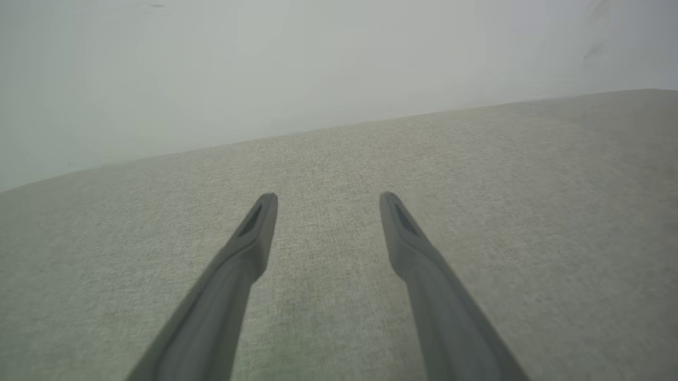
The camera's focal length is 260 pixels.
**How far is the surface at [279, 91] from where the picture was taken (cm)? Tell me briefly.**
Roughly 48.1 centimetres.

**How far is the surface at [324, 315] from where the picture was taken (cm)? Tell me briefly.**
Roughly 12.8 centimetres.

**How far is the surface at [337, 100] from where the picture was taken (cm)? Tell me briefly.**
Roughly 51.1 centimetres.

**How far is the surface at [304, 341] from where the picture was taken (cm)? Tell me briefly.**
Roughly 11.9 centimetres.

**How far is the surface at [434, 166] from where the picture was taken (cm)? Tell me briefly.**
Roughly 22.6 centimetres.

**How far is the surface at [381, 72] from where the picture was taken (cm)? Tell me briefly.**
Roughly 49.7 centimetres.

**Checking: how far is the surface at [496, 84] from my camera right now (cm)? Tell me briefly.**
55.4 centimetres.

